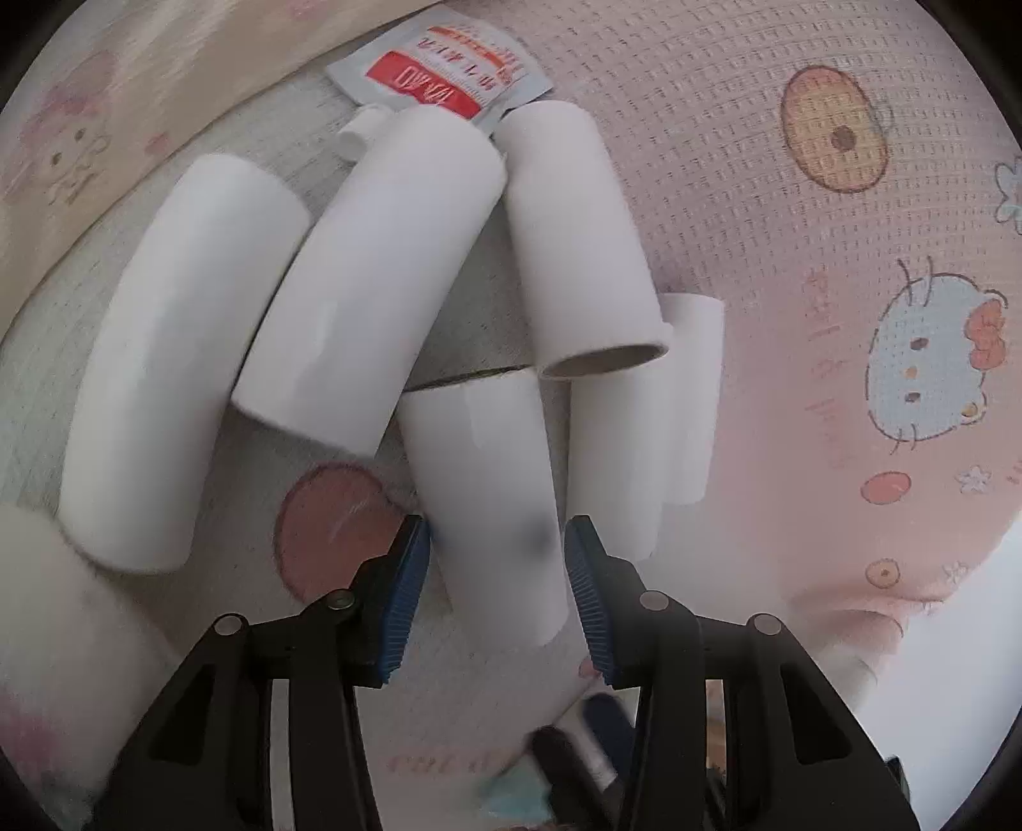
2 cm of clearance, enough for the roll at 473,434? Yes or no? No.
Next, the distance between the roll at 473,434 and the white cardboard tube at 359,298. Answer in cm. Digits only. 5
Give the depth of the roll at 473,434 relative to the camera. Answer in cm. Digits only. 11
